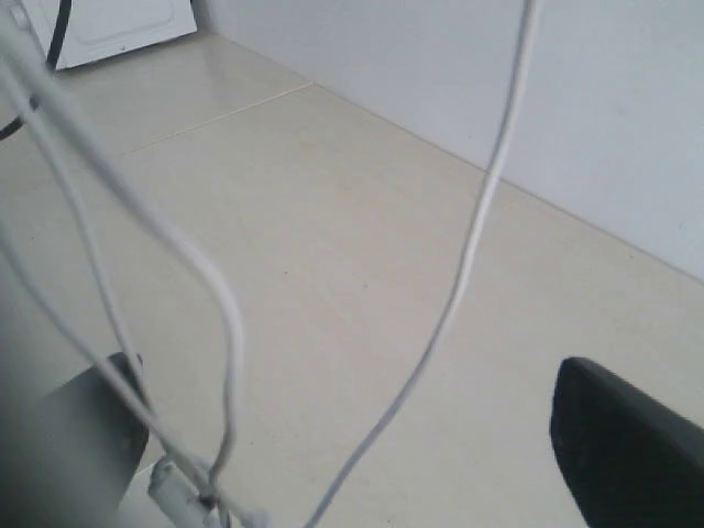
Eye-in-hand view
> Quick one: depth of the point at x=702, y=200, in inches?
17.8
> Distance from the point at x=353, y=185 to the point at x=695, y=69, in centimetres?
36.0
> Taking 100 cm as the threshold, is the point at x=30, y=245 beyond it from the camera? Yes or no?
no
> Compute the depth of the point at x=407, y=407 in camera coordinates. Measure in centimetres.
41.8
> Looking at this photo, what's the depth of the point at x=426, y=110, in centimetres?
70.1
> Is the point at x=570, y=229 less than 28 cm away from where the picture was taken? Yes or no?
no
